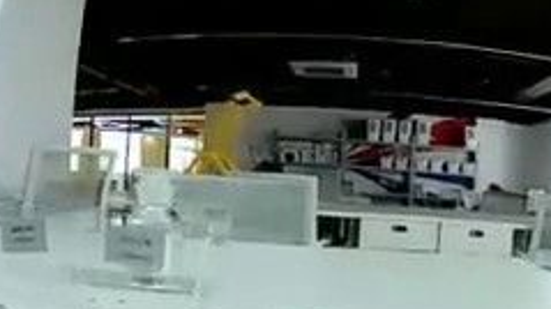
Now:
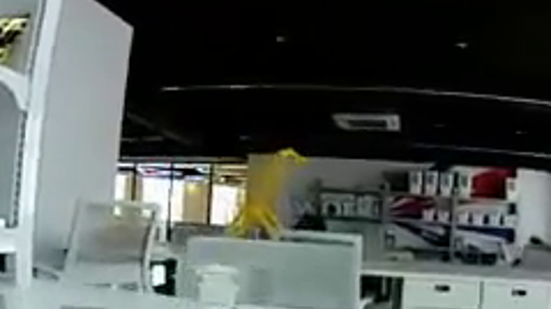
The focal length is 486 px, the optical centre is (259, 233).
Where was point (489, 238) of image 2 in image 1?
[448, 185]
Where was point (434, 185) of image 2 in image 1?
[392, 133]
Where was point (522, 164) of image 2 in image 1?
[481, 114]
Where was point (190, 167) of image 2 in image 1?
[147, 118]
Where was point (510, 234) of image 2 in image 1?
[469, 181]
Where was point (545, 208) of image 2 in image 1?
[504, 157]
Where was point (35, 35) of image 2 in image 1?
out of view
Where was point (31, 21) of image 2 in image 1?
out of view
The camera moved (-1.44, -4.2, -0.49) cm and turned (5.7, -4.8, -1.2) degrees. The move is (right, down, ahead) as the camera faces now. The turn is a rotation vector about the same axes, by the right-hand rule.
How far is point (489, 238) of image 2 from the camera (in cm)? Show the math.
In image 1: (448, 185)
Lens distortion: too large to triangulate
Depth by eye ~ 501.4 cm
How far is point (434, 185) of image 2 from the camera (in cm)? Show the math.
In image 1: (392, 133)
Lens distortion: too large to triangulate
Depth by eye ~ 520.2 cm
